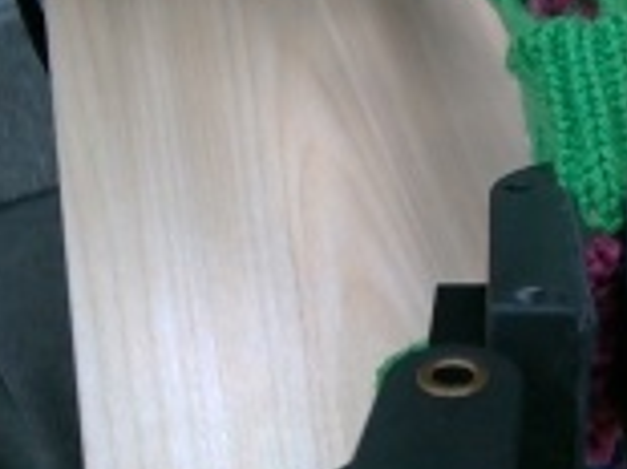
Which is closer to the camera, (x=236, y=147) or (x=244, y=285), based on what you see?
(x=244, y=285)

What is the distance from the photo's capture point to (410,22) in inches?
9.97

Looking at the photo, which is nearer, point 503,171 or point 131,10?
point 503,171

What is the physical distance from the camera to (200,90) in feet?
0.858

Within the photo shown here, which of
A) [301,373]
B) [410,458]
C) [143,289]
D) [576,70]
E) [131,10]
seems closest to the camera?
[410,458]

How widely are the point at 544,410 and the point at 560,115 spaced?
0.049 meters

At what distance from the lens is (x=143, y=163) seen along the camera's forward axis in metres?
0.253

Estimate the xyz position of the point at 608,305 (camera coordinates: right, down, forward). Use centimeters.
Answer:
(3.2, 0.8, 9.1)

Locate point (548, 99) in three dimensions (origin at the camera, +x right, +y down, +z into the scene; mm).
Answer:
(32, -18, 115)

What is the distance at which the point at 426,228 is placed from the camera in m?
0.218

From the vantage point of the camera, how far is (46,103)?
1.312 m

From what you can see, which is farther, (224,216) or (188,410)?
(224,216)

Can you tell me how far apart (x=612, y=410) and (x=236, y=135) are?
173mm

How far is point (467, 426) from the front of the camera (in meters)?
0.064

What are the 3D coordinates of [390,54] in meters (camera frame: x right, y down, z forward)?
(0.022, -0.051, 0.250)

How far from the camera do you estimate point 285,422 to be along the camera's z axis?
0.205 m

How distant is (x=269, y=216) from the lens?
233mm

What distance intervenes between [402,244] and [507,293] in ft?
0.466

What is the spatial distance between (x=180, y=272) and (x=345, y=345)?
49 mm

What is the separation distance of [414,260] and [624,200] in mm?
115

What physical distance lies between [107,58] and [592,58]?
0.635ft

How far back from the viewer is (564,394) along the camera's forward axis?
0.075 m

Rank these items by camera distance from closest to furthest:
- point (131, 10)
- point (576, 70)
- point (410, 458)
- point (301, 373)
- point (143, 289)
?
point (410, 458)
point (576, 70)
point (301, 373)
point (143, 289)
point (131, 10)
